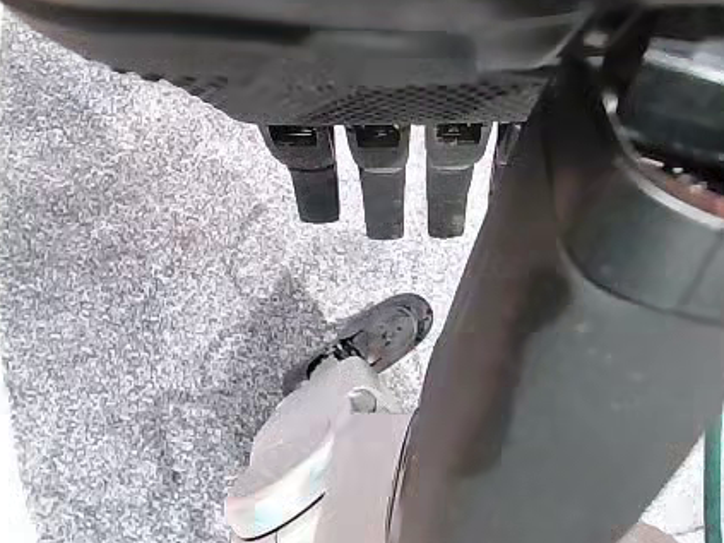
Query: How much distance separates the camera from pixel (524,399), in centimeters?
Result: 6.0 centimeters
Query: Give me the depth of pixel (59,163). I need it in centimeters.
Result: 56.7 centimeters
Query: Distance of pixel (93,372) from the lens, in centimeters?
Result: 54.5 centimeters
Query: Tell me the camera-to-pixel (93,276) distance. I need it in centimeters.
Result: 55.7 centimeters
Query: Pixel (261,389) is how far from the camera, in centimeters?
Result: 55.6 centimeters
